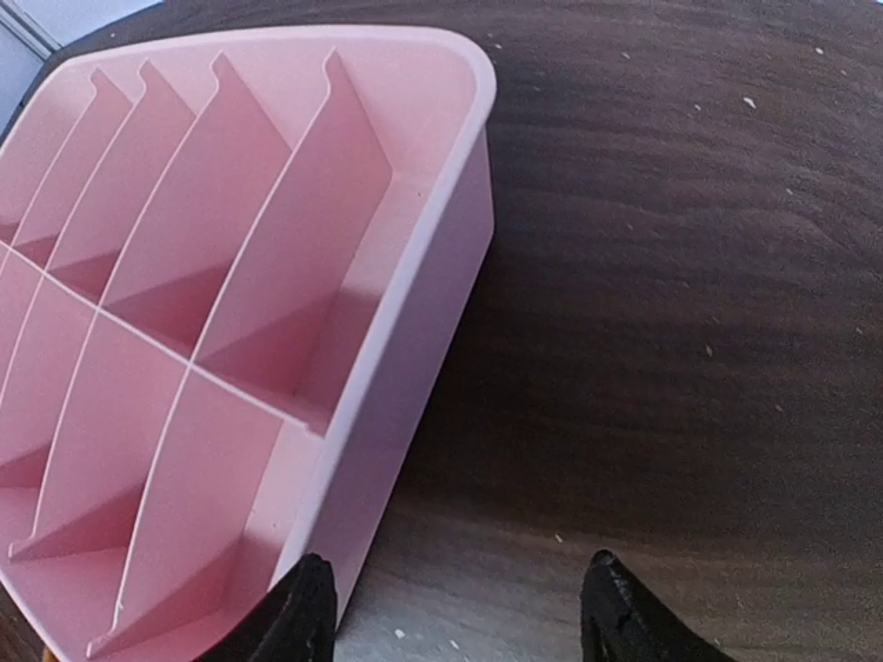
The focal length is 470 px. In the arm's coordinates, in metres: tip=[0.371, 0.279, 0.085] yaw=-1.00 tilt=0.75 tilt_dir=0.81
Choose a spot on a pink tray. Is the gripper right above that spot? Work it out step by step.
Pink tray: at (308, 152)
Going straight down, the gripper lands at: (498, 535)
Gap right in the image ≈ -0.044 m
Gap up in the image ≈ 0.117 m
Image right, in the arm's axes = (cos(yaw), sin(yaw)) = (cos(-1.00), sin(-1.00)) = (0.540, -0.841)
Image up, in the arm's axes = (-sin(yaw), cos(yaw)) = (0.841, 0.540)
Move = gap right * image right + gap up * image up = -0.044 * (0.540, -0.841) + 0.117 * (0.841, 0.540) = (0.075, 0.100) m
Target = tip + move = (0.371, 0.279) + (0.075, 0.100) = (0.446, 0.379) m
Length of the move = sqrt(0.075^2 + 0.100^2) = 0.125 m
Lined up (within 0.02 m)? 0.125 >= 0.02, so no
